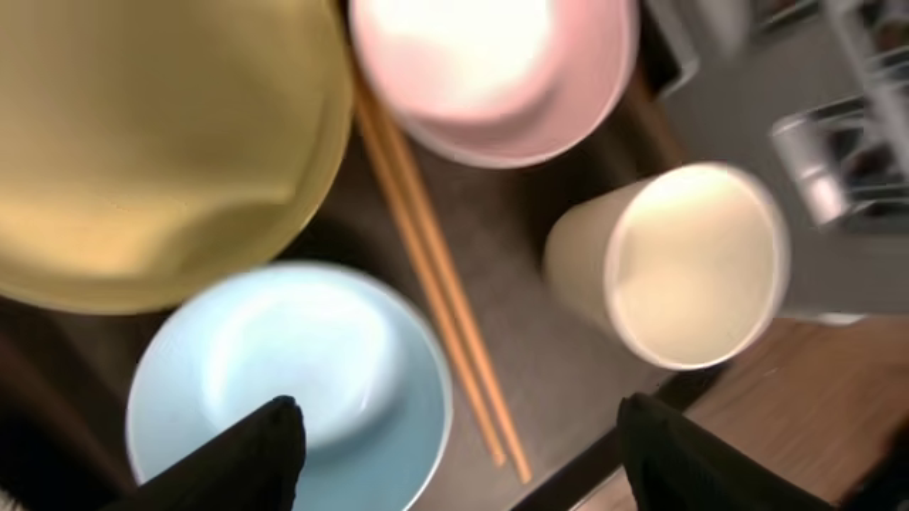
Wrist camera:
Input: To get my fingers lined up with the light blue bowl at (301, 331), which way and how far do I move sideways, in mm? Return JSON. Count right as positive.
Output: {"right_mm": -73}
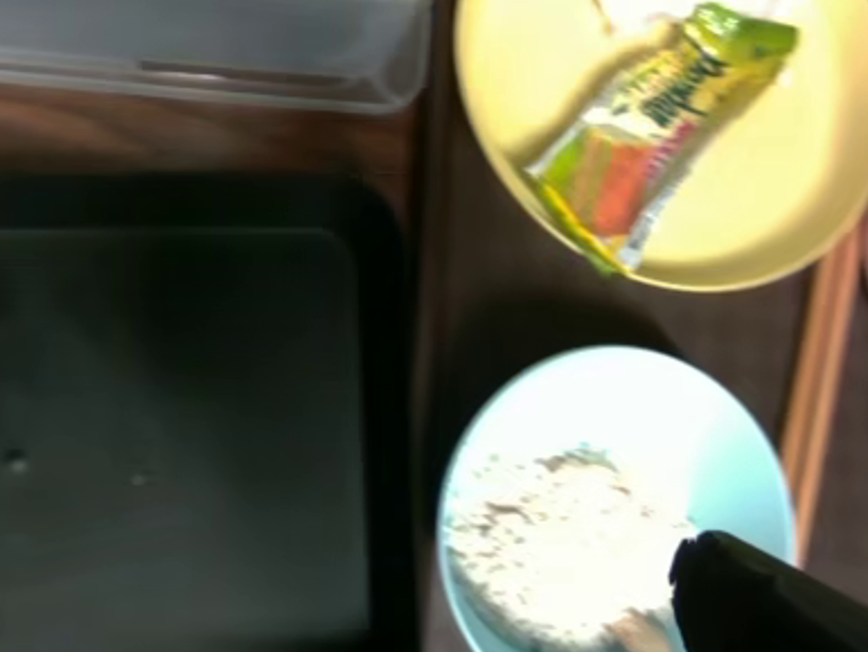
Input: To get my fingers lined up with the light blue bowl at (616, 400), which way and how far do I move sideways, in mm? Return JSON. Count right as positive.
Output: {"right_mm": 111}
